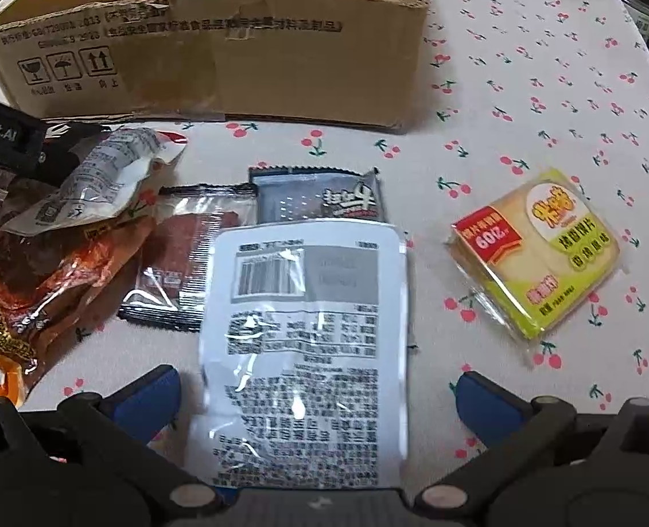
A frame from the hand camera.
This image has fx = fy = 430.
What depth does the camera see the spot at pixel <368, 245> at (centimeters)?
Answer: About 16.1 centimeters
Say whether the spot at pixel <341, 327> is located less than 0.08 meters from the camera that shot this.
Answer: No
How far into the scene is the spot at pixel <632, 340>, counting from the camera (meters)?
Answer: About 0.163 meters
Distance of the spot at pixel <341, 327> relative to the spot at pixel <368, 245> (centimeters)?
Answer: About 3.3 centimeters
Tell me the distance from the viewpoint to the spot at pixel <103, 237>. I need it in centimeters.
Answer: About 15.6 centimeters
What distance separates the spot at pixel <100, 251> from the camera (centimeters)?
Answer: About 15.5 centimeters
